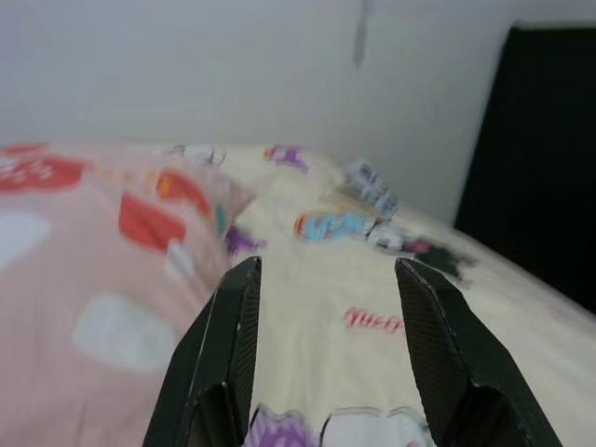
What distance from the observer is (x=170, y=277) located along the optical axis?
0.258 metres

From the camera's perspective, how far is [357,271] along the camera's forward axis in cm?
53.3

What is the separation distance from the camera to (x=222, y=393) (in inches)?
2.67

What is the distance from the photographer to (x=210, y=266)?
1.003 feet

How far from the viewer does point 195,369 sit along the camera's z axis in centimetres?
6.9

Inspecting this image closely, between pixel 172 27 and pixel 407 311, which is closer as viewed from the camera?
pixel 407 311

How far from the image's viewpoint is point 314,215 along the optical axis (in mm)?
707

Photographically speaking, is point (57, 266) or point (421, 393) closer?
point (421, 393)

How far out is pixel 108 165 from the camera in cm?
36.1

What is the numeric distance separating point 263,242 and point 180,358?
1.722 feet

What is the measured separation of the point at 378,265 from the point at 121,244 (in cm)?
37.7

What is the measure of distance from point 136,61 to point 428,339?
3.128ft

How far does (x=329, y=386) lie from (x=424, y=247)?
1.106 ft

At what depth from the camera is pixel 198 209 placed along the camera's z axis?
0.354 m

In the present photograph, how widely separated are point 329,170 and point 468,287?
494 mm

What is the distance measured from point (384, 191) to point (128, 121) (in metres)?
0.634

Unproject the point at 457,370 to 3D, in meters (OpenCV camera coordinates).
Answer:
(0.030, 0.029, 0.071)

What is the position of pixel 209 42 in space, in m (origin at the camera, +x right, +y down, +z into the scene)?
(-0.214, -0.420, 0.884)

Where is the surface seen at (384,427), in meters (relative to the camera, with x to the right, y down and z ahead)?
(0.067, 0.166, 0.295)

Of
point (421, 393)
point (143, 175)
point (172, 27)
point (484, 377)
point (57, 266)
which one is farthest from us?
point (172, 27)

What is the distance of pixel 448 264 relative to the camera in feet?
1.845

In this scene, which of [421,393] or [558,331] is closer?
[421,393]

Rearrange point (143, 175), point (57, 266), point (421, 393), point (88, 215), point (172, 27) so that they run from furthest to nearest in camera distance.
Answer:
point (172, 27), point (143, 175), point (88, 215), point (57, 266), point (421, 393)
